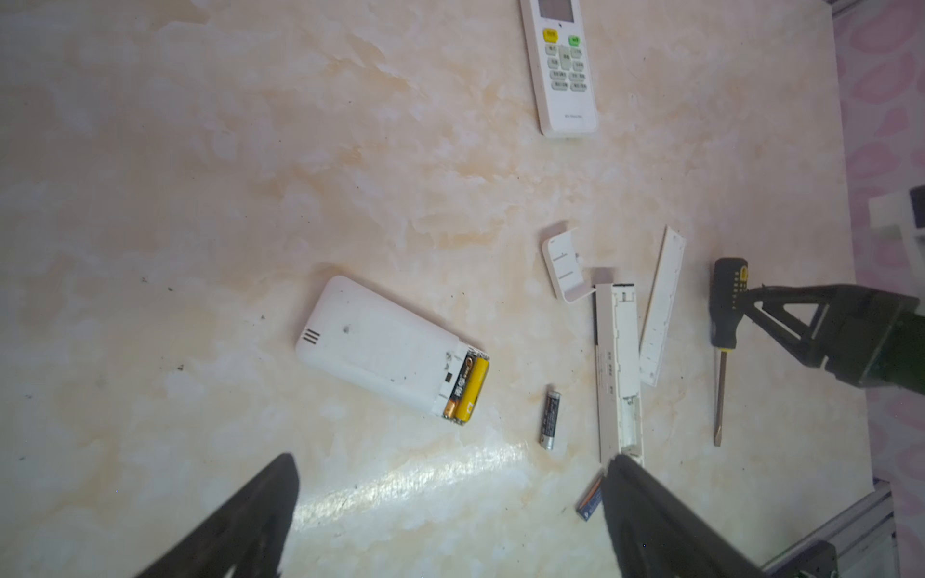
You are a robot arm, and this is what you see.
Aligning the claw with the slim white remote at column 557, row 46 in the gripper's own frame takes 9 centimetres right and 14 centimetres up.
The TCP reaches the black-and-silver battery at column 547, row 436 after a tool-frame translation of 8 centimetres right, 13 centimetres down and 12 centimetres forward.
